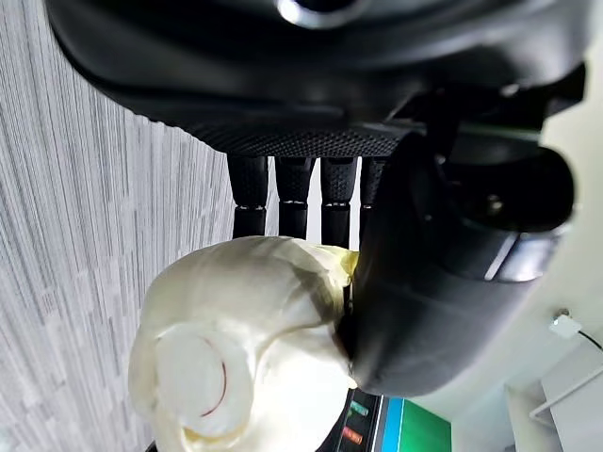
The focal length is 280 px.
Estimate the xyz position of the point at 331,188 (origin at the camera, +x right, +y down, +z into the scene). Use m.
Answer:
(0.008, -0.025, 0.149)

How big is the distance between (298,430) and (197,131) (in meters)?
0.09

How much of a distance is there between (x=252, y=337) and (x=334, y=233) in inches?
3.45

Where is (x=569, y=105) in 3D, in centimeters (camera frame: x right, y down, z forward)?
(4.0, -2.1, 4.5)

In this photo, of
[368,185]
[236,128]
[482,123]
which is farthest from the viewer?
[368,185]

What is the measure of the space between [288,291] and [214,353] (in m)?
0.03

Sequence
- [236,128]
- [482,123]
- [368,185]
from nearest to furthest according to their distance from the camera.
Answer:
[482,123], [236,128], [368,185]

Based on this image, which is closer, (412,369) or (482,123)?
(482,123)

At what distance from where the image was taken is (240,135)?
75 millimetres

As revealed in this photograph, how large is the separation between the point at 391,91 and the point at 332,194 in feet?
0.33

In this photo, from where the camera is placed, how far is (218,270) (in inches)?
3.60

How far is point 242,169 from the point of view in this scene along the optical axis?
0.14 metres

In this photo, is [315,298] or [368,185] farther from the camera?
[368,185]

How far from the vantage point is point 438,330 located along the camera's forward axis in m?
0.06

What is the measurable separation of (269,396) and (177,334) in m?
0.03

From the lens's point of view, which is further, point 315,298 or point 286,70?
point 315,298

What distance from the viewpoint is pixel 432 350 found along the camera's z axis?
6.6 cm

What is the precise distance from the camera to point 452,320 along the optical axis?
0.06 m

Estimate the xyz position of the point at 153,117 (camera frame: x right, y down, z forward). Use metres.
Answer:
(-0.036, -0.026, 0.063)

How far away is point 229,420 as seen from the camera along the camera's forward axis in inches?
3.21

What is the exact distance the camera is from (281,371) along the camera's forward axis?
0.276 ft

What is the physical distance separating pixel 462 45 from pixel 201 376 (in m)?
0.10

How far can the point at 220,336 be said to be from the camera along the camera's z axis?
0.08 m
